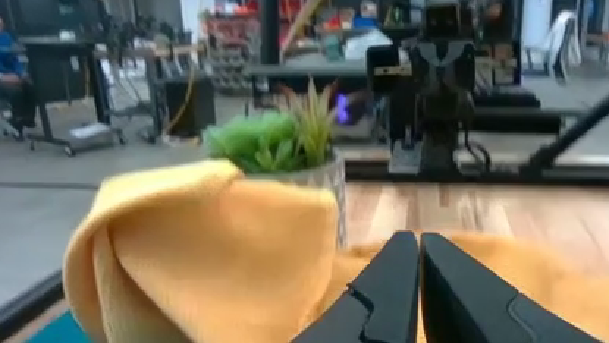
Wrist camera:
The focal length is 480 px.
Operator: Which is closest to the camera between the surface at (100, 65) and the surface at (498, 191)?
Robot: The surface at (498, 191).
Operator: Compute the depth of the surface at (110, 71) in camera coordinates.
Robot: 4.74 m.
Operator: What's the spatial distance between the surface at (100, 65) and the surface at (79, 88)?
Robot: 0.35 m.
